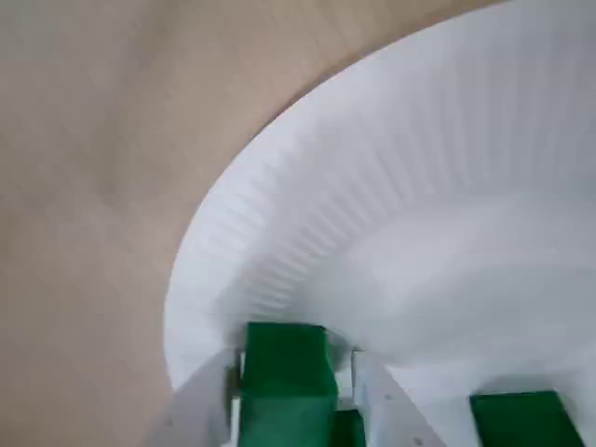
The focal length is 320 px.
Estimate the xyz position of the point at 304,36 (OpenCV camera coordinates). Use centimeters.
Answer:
(0.6, -3.9, 6.1)

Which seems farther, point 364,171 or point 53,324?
point 53,324

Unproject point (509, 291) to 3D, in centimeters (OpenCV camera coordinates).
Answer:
(5.2, 1.0, 7.0)

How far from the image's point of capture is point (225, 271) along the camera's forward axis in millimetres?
79

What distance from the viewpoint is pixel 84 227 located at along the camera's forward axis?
91 millimetres

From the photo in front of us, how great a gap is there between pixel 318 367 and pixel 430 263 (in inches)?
1.35

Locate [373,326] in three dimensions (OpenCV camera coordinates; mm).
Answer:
(26, 21, 81)

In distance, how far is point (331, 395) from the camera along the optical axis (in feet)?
0.226

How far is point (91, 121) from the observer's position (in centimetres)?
7.7

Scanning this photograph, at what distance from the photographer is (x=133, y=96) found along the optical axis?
7.2cm

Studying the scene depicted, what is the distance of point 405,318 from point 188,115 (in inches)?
2.72

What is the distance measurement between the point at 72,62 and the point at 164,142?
26 mm

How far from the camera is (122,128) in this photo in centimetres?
7.6

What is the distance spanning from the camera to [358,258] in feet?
0.241

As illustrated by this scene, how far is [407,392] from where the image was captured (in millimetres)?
89

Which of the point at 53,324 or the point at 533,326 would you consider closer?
the point at 533,326

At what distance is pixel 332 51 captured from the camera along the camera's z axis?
6.1 centimetres

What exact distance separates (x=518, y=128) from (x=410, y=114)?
0.018 metres

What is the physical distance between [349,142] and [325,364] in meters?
0.049

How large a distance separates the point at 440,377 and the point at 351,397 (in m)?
0.025

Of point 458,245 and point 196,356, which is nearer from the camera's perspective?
point 458,245
